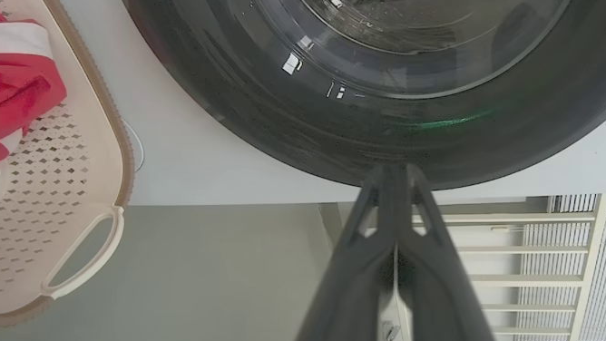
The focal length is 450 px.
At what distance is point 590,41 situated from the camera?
33.4cm

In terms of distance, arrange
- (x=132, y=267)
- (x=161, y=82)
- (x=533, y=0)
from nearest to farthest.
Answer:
(x=533, y=0) < (x=161, y=82) < (x=132, y=267)

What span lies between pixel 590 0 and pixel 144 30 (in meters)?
0.391

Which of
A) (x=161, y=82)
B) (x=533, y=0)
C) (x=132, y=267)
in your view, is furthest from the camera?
(x=132, y=267)

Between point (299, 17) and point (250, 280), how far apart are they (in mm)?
876

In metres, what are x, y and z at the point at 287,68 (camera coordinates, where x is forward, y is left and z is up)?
(0.428, 0.016, 0.097)

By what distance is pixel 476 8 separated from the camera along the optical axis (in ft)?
1.248

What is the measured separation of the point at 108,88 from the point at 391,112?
1.015 ft

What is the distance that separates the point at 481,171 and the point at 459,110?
0.064 metres

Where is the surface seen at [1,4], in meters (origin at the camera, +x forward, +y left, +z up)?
(0.439, 0.274, 0.152)

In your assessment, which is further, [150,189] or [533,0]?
[150,189]

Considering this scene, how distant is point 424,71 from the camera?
426 millimetres

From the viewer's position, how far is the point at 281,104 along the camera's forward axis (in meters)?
0.438

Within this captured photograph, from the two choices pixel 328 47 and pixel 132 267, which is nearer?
pixel 328 47

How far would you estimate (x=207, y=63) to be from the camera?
1.380 feet

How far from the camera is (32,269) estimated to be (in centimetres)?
46.1

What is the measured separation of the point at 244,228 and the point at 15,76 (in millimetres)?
826

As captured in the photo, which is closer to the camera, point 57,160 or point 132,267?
point 57,160

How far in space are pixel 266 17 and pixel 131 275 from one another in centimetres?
52.7

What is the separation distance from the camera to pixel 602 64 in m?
0.334

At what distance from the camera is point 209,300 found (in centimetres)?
101.7

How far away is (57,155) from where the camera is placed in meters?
0.535

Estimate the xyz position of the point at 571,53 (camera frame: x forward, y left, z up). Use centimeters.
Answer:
(34.6, -23.3, 9.9)
